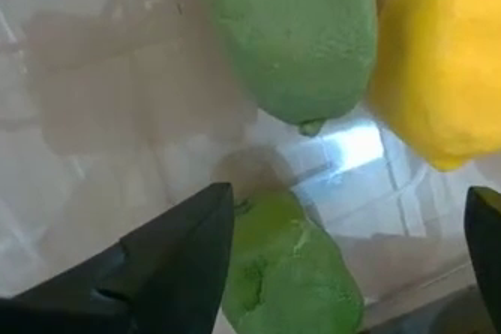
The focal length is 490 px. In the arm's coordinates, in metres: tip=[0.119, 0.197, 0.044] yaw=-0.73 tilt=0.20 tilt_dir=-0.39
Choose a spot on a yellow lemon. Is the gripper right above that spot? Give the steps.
Yellow lemon: pixel (474, 30)
Going straight down, the gripper lands at: (309, 124)
Error right in the picture: about 0.032 m
Error up in the picture: about 0.036 m
Picture right, in the arm's axes = (cos(yaw), sin(yaw)) = (cos(-0.73), sin(-0.73)) = (0.745, -0.667)
Picture up, in the arm's axes = (-sin(yaw), cos(yaw)) = (0.667, 0.745)
Move = error right * picture right + error up * picture up = 0.032 * (0.745, -0.667) + 0.036 * (0.667, 0.745) = (0.048, 0.005) m
Target = tip + move = (0.119, 0.197) + (0.048, 0.005) = (0.167, 0.202) m
Length of the move = sqrt(0.048^2 + 0.005^2) = 0.048 m
Lined up (within 0.02 m)? 0.048 >= 0.02, so no
